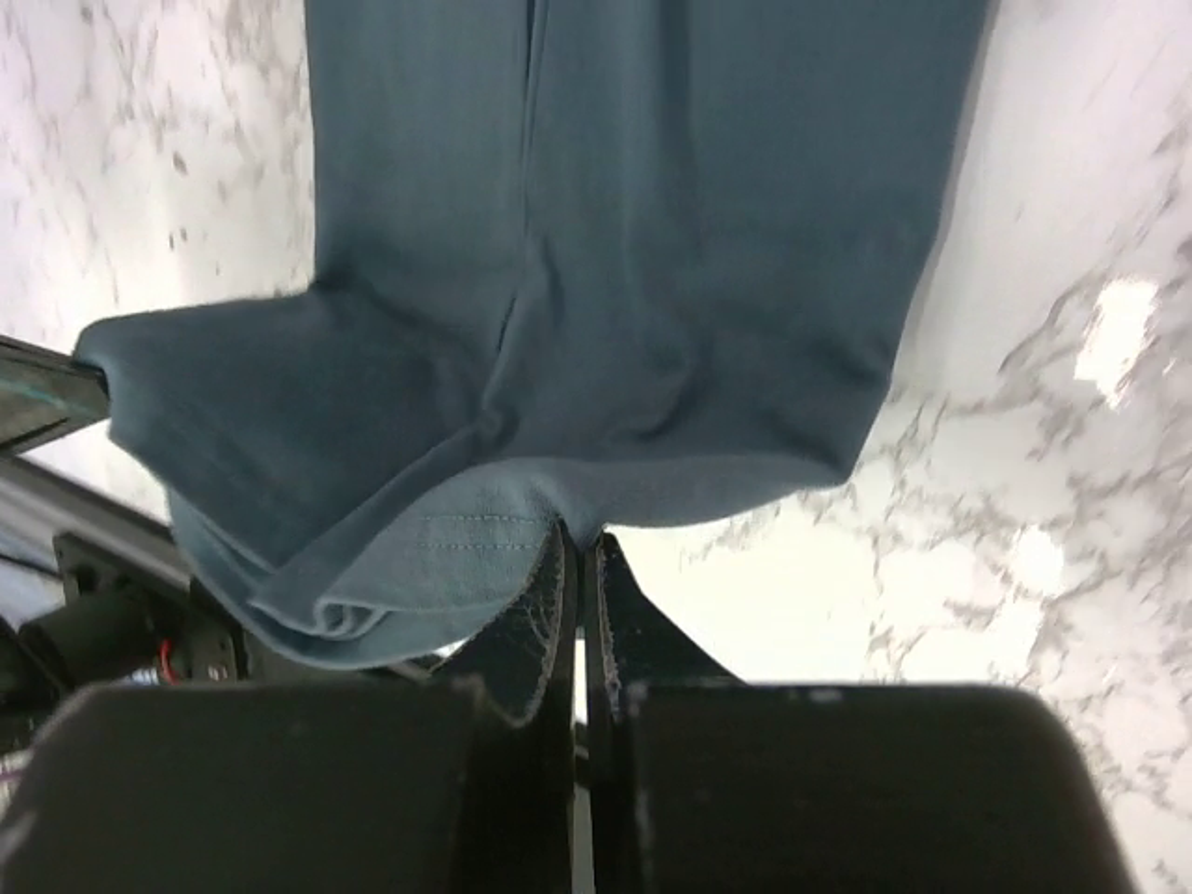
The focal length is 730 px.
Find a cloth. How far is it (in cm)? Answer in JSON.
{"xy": [626, 231], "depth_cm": 23.1}
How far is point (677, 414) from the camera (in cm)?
23.2
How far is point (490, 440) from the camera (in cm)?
25.6
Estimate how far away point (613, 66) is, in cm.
22.1
